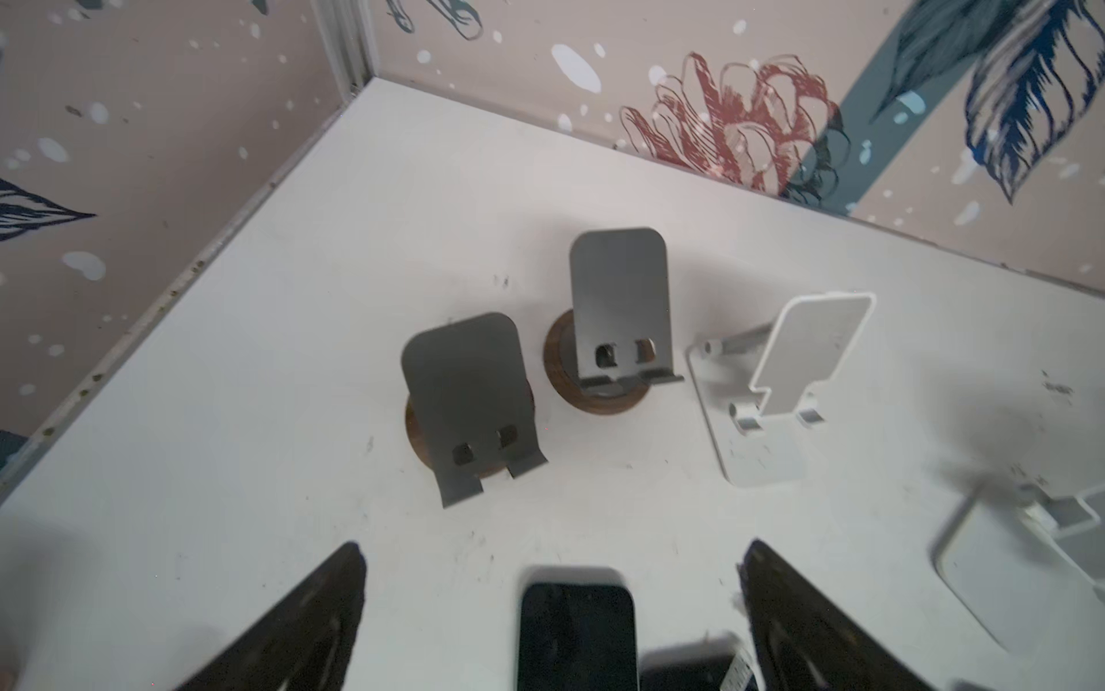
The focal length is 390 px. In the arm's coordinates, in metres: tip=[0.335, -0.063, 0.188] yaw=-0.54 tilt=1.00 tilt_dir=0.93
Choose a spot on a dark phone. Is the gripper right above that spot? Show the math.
Dark phone: pixel (577, 639)
Where the gripper would land: (507, 571)
Offset right in the picture ≈ 0.044 m
Offset up in the picture ≈ -0.034 m
Picture right, in the arm's axes = (cos(yaw), sin(yaw)) = (cos(-0.54), sin(-0.54)) = (0.858, -0.514)
Picture up, in the arm's axes = (-sin(yaw), cos(yaw)) = (0.514, 0.858)
Move = offset right · picture right + offset up · picture up = 0.044 · (0.858, -0.514) + (-0.034) · (0.514, 0.858) = (0.020, -0.052) m
Goal = tip + move = (0.335, -0.063) + (0.020, -0.052) = (0.355, -0.115) m
Length of the move = √(0.020² + (-0.052)²) = 0.056 m
Lined up (within 0.02 m)? 0.056 ≥ 0.02, so no
